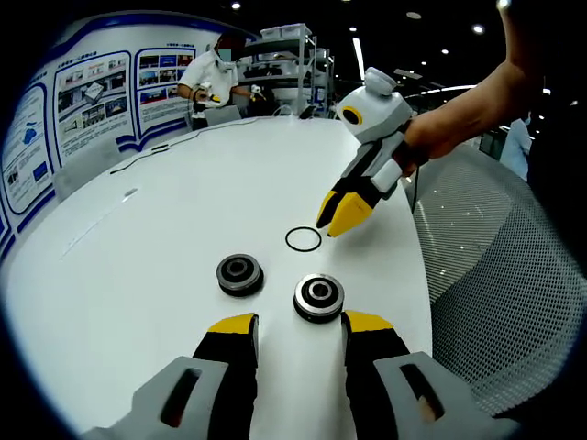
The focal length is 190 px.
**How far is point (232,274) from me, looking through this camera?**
16.3 cm

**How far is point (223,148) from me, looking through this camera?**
60.4 cm

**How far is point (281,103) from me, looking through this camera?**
248.4 cm

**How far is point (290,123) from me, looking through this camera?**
111.2 cm

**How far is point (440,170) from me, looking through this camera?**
31.9 cm

